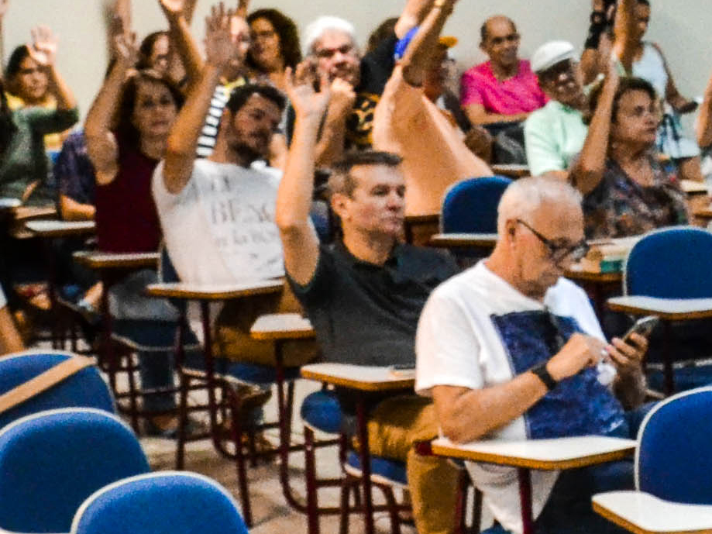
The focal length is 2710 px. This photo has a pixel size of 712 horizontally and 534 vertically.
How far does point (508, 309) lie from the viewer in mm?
5942

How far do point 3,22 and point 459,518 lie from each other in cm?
615

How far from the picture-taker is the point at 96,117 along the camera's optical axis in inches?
343

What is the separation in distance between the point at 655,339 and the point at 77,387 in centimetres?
223

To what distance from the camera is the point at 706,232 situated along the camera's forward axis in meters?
8.06

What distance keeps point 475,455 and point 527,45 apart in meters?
7.24

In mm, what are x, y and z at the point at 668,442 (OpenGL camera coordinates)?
(645, -365, -5588)

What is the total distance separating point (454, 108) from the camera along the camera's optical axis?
11718 mm

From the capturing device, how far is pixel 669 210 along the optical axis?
8824 mm

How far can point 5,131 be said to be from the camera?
1100cm

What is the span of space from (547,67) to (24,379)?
4.50m

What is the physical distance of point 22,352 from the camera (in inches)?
268

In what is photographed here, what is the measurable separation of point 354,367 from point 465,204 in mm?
1998

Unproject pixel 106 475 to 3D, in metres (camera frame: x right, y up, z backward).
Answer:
(-0.51, -0.43, -5.68)

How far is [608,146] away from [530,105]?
321 cm

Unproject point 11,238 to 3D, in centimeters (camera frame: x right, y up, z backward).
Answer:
(-119, 10, -960)

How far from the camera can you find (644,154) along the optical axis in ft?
28.7

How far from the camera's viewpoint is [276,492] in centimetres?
809
